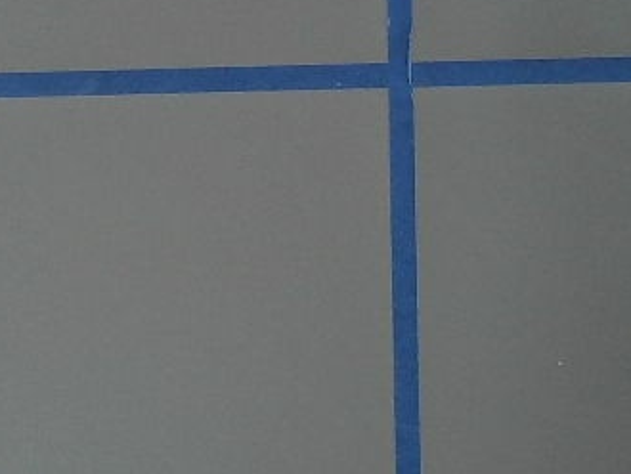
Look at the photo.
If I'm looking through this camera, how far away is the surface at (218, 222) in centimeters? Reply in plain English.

35.3 centimeters, roughly.

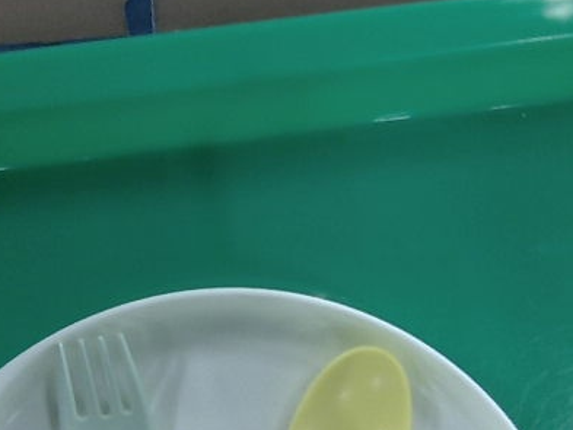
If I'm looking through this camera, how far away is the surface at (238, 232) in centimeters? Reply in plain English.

19.5 centimeters, roughly.

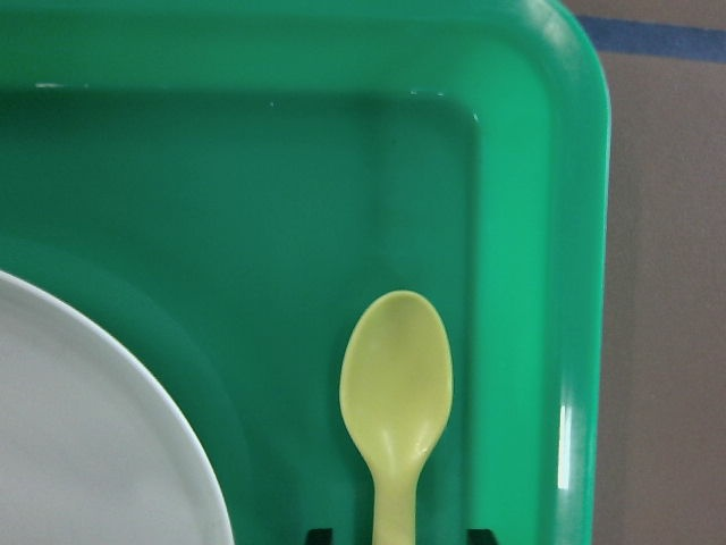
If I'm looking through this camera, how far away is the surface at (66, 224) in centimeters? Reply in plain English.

14.9 centimeters, roughly.

